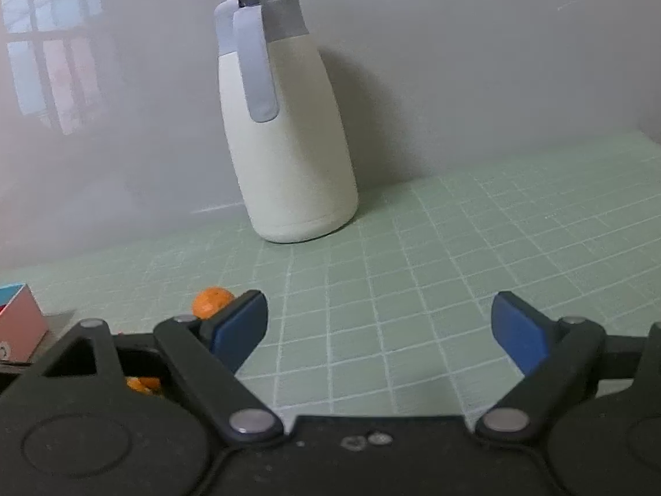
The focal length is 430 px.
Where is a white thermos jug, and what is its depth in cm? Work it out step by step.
Pixel: (290, 153)
Edges: (225, 127), (335, 98)
Span in pixels = √((335 − 225)² + (127 − 98)²) = 114 px
Real span ≈ 11.7 cm
Distance from the camera = focal length × real span / span in pixels = 430 × 11.7 / 114 = 44.1 cm
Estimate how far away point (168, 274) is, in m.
0.429
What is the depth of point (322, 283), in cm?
36.2
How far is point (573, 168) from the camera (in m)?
0.491
